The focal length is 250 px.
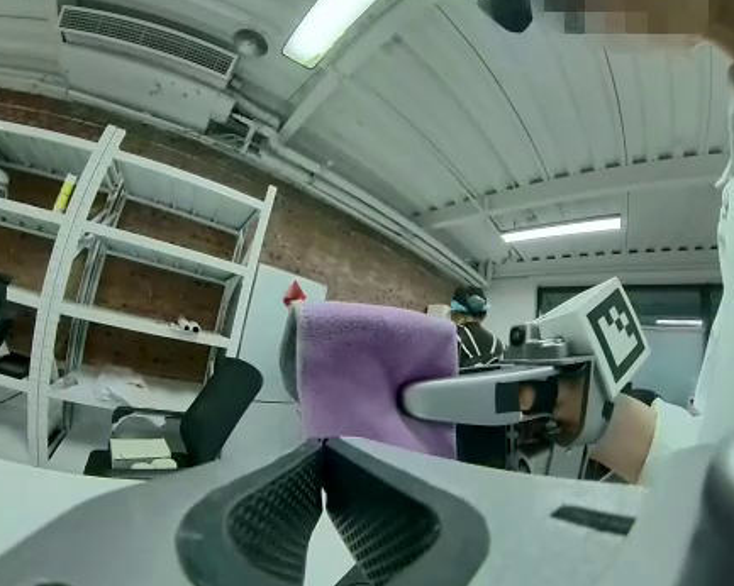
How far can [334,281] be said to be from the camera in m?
2.602

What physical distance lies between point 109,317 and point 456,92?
8.209 ft

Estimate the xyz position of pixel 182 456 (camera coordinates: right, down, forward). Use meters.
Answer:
(-0.794, 0.732, 0.818)

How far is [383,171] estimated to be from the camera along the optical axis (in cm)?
255.7

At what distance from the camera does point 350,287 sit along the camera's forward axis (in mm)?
2742

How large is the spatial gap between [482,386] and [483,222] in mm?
3402

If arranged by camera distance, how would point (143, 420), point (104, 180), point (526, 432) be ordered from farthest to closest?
point (104, 180)
point (143, 420)
point (526, 432)

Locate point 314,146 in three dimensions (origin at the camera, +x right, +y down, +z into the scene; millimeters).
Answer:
(-457, -1415, 2265)

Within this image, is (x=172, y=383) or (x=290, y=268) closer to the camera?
(x=172, y=383)

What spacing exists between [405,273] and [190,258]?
2650mm

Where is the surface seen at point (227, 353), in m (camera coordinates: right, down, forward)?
(-0.752, 0.328, 1.241)

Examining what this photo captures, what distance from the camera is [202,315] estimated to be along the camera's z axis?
1682 millimetres

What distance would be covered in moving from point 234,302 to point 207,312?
20.02 inches

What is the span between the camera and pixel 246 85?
1.559 meters

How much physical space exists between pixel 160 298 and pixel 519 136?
2995 mm

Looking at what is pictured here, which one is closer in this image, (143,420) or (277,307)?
(143,420)

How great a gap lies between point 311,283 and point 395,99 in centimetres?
149.4

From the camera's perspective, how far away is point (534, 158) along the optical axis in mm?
1947

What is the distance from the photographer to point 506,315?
12.977 ft

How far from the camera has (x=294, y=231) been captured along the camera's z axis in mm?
2313

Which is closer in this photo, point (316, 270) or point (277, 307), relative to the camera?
point (277, 307)

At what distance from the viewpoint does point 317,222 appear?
2.502 m

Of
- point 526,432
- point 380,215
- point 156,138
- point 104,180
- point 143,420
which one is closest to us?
point 526,432
